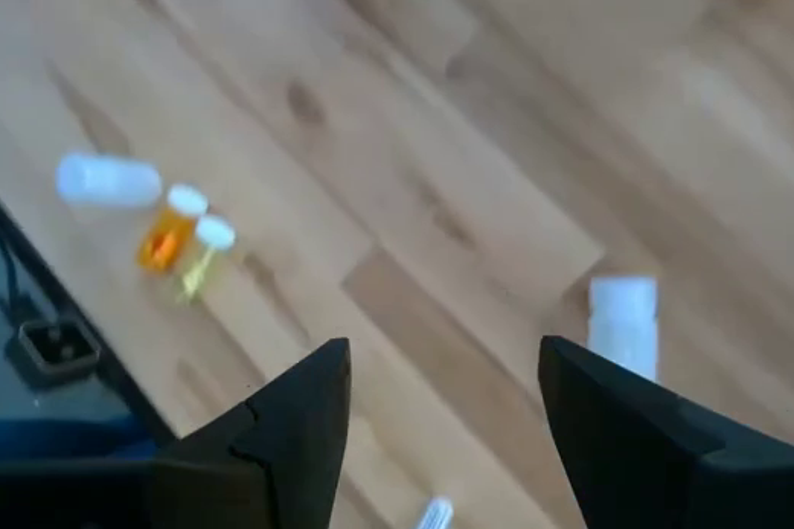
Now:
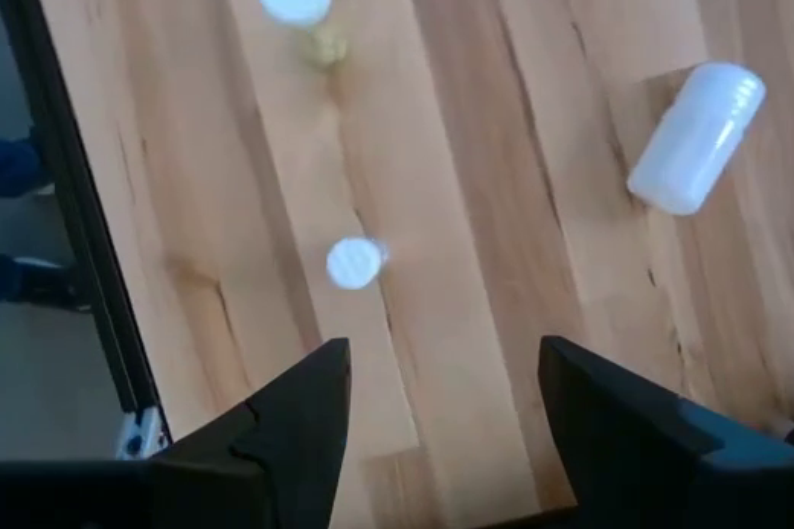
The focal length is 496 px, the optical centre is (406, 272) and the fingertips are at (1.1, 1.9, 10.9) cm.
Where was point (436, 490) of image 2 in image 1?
out of view
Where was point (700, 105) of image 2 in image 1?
[611, 311]
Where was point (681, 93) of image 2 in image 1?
[593, 305]
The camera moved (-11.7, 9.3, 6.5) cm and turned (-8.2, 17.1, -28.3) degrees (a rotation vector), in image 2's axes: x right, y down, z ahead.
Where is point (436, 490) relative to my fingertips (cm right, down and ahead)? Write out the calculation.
Match in image 1: out of view, so can't triangulate
Depth by eye: about 26.3 cm
Right of the camera = (x - centre x) * depth / focal length = (436 - 406) * 26.3 / 496 = 1.6 cm
Down from the camera = (y - centre y) * depth / focal length = (490 - 272) * 26.3 / 496 = 11.6 cm
Offset = (right, down, depth) - fingertips = (1.6, 11.6, 26.3) - (1.1, 1.9, 10.9) = (0.5, 9.7, 15.4) cm
Would closing now pinch that exact spot? no
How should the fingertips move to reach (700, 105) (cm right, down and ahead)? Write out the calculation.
Match in image 1: (611, 311)
Lens distortion: small
With the camera's turn undone = (611, 311) rotated by (8.2, -17.1, 28.3) degrees = (434, 293)
Disparity in x = 434 - 700 = -266 px
Pixels from centre = 434 - 406 = 28 px
Depth = (focal length * move right - pixels from centre * move ahead) / disparity = (496 * (-11.7) - 28 * 6.5) / (-266) = (-5803.2 - 182) / (-266) = -5985.2 / (-266) = 22.5 cm
Right of the camera = (x - centre x) * depth / focal length = (700 - 406) * 22.5 / 496 = 13.3 cm
Down from the camera = (y - centre y) * depth / focal length = (105 - 272) * 22.5 / 496 = -7.6 cm
Offset = (right, down, depth) - fingertips = (13.3, -7.6, 22.5) - (1.1, 1.9, 10.9) = (12.2, -9.5, 11.6) cm
Would closing now pinch that exact spot? no
